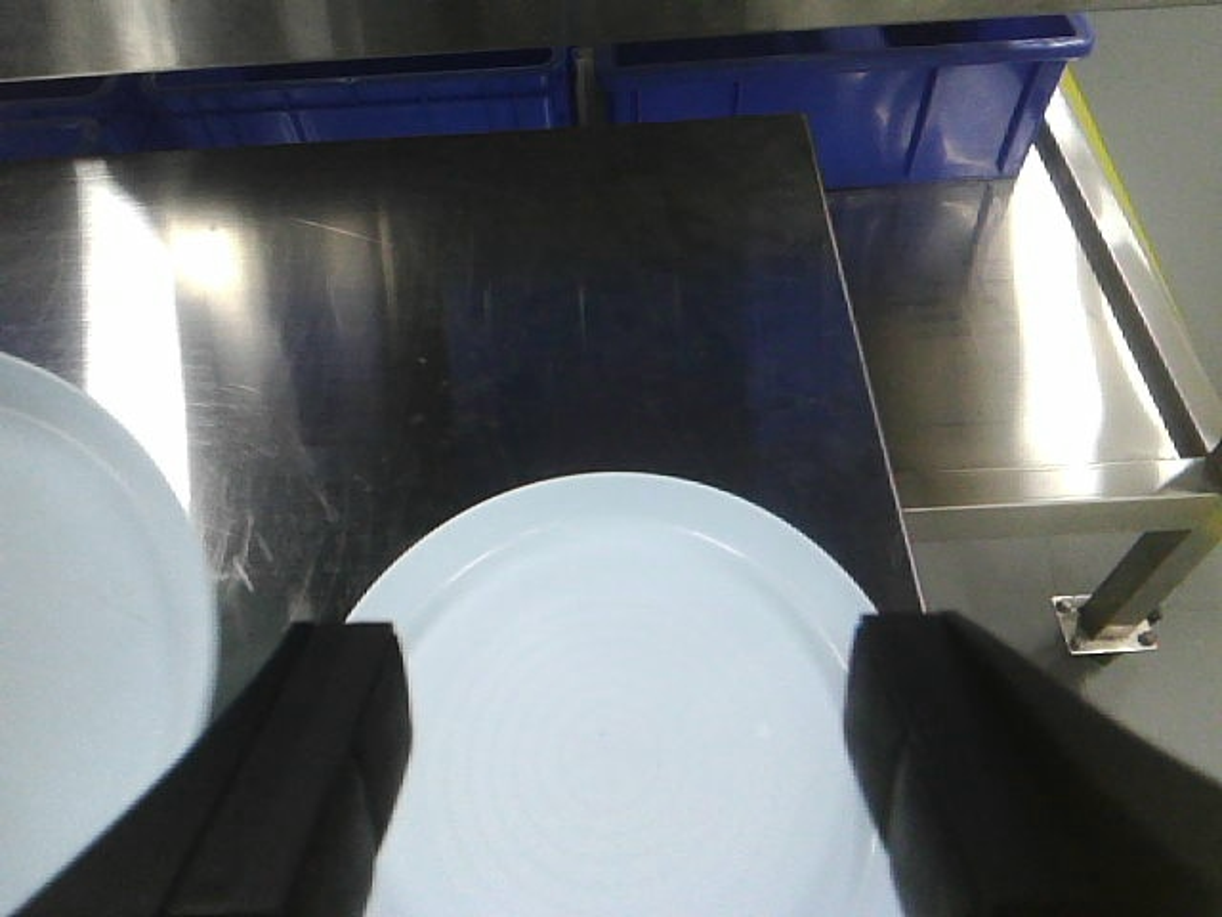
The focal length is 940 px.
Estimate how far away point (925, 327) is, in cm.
94.9
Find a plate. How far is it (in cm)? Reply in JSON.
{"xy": [625, 640], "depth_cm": 30.9}
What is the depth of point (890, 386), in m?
0.90
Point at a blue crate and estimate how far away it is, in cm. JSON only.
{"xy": [930, 100], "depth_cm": 98.1}
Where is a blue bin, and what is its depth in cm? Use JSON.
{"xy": [86, 115], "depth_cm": 86.8}
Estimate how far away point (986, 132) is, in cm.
102.7
